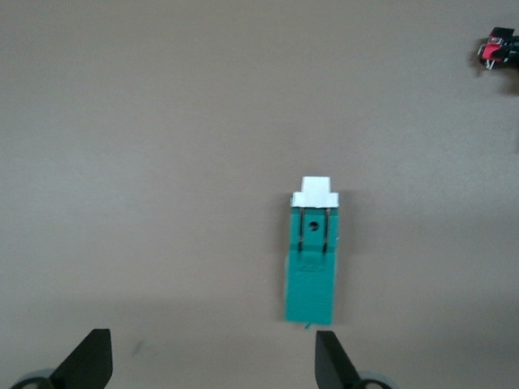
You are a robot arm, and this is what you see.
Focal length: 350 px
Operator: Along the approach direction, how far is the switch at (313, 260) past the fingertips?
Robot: 6.1 inches ahead.
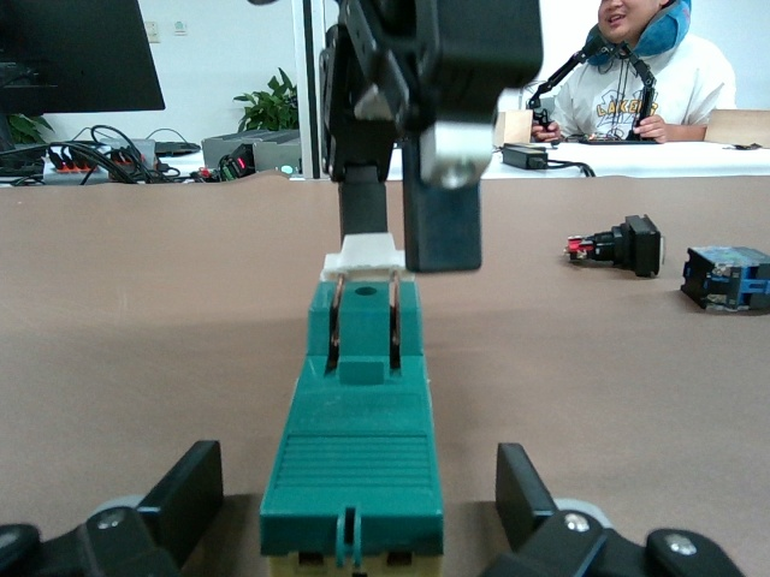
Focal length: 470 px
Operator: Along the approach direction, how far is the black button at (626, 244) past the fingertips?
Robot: 6.9 inches ahead.
